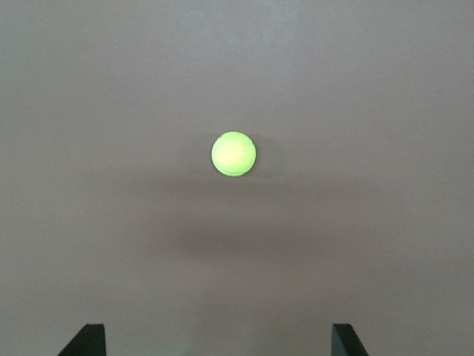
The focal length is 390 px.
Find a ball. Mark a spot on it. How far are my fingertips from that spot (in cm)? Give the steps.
Where the fingertips would meet: pixel (219, 330), depth ≈ 16.4 cm
Ball: pixel (234, 155), depth ≈ 55.7 cm
Forward = object depth − fingertip depth = 55.7 − 16.4 = 39.3 cm
Right of the fingertips ≈ -0.3 cm
Down from the fingertips ≈ -10.5 cm
Straight-line distance = √(forward² + right² + down²) = √(39.3² + (-0.3)² + (-10.5)²) = 40.7 cm
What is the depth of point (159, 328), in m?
0.686
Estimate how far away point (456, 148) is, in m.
0.588
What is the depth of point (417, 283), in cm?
64.9
